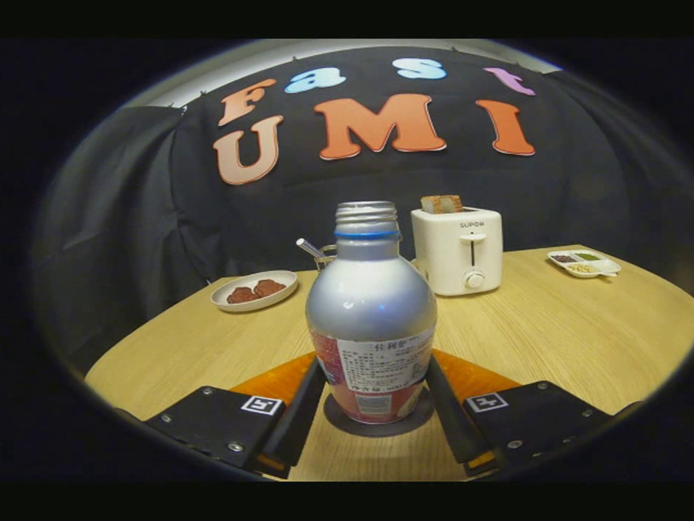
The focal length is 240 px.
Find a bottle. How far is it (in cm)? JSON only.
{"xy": [371, 306], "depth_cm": 9.3}
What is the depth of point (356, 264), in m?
0.102
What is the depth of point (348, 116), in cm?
63.7
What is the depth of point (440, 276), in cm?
40.6
